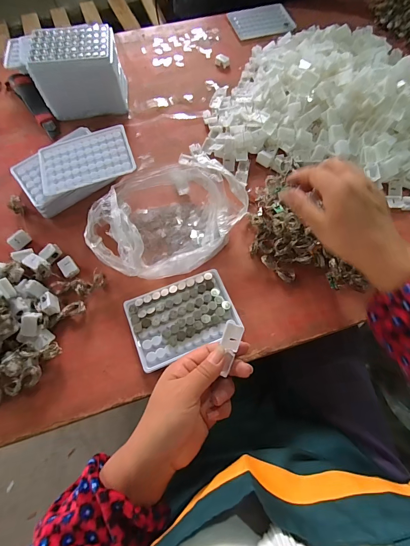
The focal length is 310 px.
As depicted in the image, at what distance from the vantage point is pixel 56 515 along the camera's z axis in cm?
28.0

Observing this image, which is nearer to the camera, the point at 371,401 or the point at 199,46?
the point at 371,401

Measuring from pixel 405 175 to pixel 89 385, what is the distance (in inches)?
21.34

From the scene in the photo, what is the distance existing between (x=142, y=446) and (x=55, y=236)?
325 mm

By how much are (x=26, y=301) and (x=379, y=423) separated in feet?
1.607

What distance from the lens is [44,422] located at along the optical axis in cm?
35.0

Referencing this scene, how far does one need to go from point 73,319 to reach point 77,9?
67.37 inches

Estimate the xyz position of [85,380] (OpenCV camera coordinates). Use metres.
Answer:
(-0.143, 0.129, 0.375)

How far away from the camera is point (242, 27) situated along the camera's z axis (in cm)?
66.9

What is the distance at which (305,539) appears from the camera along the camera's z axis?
22.7 centimetres

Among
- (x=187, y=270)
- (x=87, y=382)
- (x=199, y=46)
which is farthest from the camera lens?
(x=199, y=46)

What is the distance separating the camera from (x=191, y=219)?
468mm

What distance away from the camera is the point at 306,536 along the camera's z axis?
22.8cm

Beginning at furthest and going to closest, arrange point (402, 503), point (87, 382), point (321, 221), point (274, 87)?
point (274, 87), point (87, 382), point (321, 221), point (402, 503)

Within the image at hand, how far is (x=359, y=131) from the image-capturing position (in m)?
0.499

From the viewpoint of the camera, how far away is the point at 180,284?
1.343 ft

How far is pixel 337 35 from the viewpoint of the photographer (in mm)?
575

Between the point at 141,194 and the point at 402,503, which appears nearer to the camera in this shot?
the point at 402,503

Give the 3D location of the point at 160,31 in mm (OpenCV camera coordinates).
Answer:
(-95, -512, 667)

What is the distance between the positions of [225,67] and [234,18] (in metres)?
0.165

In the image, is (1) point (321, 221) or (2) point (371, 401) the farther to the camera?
(2) point (371, 401)

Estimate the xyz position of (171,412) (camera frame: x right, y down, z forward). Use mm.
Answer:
(-30, 123, 278)

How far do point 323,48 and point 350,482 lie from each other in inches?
25.34
